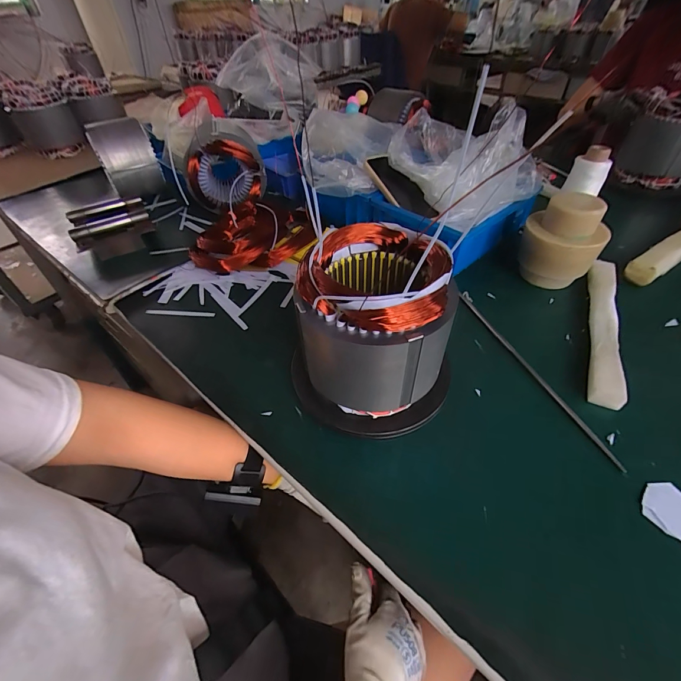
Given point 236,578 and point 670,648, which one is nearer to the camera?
point 670,648

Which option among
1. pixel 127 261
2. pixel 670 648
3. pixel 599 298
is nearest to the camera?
pixel 670 648

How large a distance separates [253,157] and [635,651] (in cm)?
80.1

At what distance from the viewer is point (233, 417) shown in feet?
1.324

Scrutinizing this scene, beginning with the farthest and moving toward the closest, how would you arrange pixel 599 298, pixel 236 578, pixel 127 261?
pixel 127 261, pixel 599 298, pixel 236 578

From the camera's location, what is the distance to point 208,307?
540mm

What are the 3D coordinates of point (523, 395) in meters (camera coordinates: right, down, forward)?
(0.220, 0.066, 0.415)

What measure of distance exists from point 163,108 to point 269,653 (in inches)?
45.83

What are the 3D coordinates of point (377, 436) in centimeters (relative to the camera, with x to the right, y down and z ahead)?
(4.0, 10.4, 37.2)

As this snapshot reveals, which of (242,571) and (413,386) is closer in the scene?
(413,386)

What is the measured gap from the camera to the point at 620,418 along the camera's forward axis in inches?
15.35

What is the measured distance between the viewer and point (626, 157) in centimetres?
81.4

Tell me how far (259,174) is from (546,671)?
0.784 meters

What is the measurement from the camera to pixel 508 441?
1.225 ft

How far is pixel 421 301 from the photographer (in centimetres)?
27.9

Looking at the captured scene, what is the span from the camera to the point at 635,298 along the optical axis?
538 mm

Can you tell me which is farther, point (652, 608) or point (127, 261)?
point (127, 261)

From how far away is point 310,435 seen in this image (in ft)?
1.255

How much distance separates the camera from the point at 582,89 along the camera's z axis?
1067mm

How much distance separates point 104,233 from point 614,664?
864 millimetres

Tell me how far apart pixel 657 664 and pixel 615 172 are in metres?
0.966

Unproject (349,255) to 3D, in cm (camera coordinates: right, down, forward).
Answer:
(0.9, -9.0, 36.9)

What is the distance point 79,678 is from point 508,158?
68.3 cm
